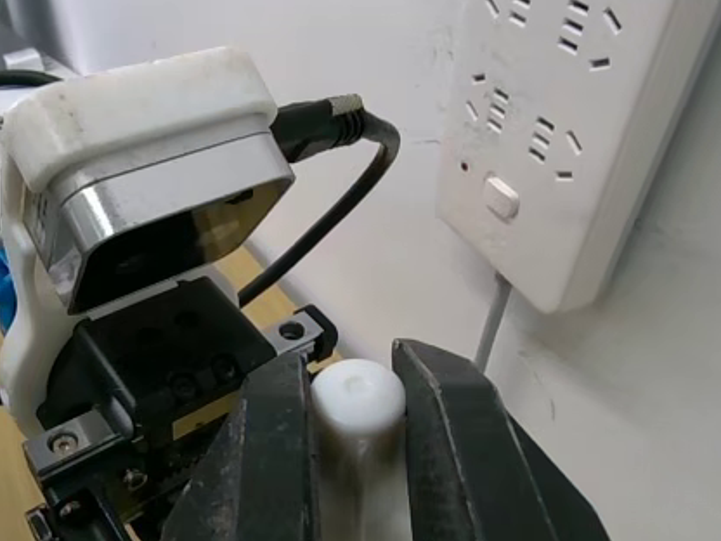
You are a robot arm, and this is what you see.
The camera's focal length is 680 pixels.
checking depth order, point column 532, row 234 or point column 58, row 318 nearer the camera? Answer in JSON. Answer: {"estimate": "point column 58, row 318"}
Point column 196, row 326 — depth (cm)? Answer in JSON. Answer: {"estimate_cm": 15.3}
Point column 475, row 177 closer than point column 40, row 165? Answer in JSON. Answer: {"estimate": false}
